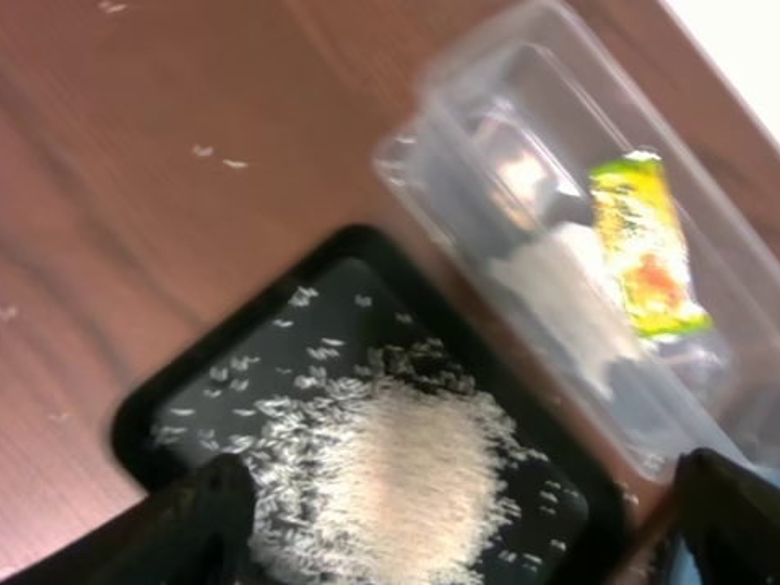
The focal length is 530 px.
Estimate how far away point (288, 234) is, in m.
0.35
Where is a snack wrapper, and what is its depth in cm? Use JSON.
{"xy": [636, 210], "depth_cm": 37.0}
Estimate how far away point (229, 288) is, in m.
0.33
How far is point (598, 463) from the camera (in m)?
0.39
